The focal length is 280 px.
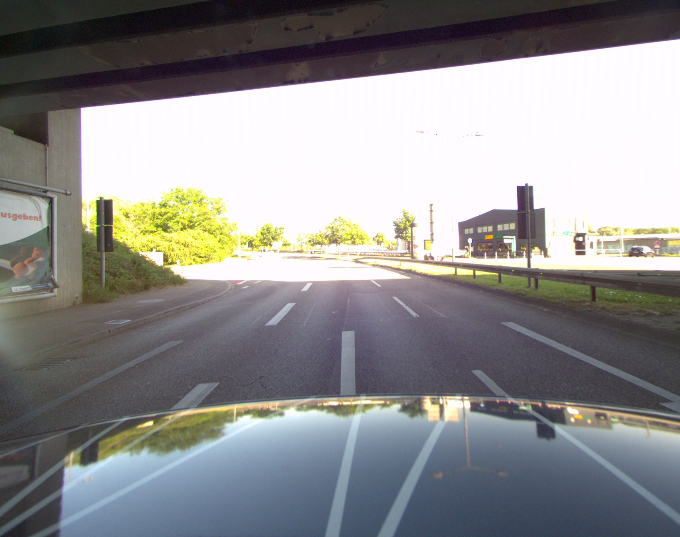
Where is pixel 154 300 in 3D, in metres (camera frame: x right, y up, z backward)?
(-6.50, -1.11, -10.75)

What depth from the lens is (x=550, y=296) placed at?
26.9 feet

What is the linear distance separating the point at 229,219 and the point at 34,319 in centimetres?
5493

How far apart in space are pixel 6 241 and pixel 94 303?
8.95 feet

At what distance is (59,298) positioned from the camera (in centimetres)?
860

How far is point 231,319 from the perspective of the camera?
318 inches

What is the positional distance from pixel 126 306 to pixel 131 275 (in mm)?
4294

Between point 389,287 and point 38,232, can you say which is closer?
point 38,232

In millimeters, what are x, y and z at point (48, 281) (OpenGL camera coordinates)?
(-7479, -304, -8049)

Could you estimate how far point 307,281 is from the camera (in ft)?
59.3

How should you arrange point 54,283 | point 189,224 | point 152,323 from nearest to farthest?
point 152,323 < point 54,283 < point 189,224

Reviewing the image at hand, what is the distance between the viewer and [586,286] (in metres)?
6.00

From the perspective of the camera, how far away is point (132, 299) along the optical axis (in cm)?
1100

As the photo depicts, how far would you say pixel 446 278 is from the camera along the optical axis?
13571mm

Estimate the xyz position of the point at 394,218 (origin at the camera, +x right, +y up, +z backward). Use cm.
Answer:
(1095, 988, -5412)

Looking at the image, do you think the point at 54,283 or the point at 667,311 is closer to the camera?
the point at 667,311

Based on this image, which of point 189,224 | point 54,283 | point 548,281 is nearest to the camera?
point 548,281

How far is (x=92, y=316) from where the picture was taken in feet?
27.3

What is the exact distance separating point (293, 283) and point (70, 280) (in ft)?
30.9

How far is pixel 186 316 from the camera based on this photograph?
904 cm

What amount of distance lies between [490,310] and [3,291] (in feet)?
38.5

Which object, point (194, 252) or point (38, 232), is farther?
point (194, 252)

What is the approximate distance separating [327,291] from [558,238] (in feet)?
141
